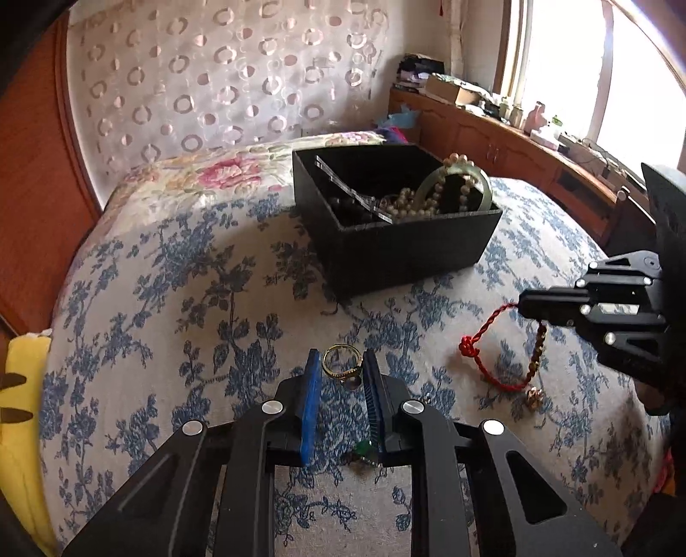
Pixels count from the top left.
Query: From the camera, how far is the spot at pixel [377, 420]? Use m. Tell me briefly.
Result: 0.077 m from the camera.
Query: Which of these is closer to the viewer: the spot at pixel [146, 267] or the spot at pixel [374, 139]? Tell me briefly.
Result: Closer: the spot at pixel [146, 267]
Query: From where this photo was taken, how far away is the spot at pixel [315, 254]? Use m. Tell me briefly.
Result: 0.200 m, roughly.
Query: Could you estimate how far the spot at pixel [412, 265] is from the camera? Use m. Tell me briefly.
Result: Roughly 0.171 m.
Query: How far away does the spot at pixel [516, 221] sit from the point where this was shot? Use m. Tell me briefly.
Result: Estimated at 0.260 m.
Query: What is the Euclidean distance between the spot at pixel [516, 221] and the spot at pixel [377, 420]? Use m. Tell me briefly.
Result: 0.299 m
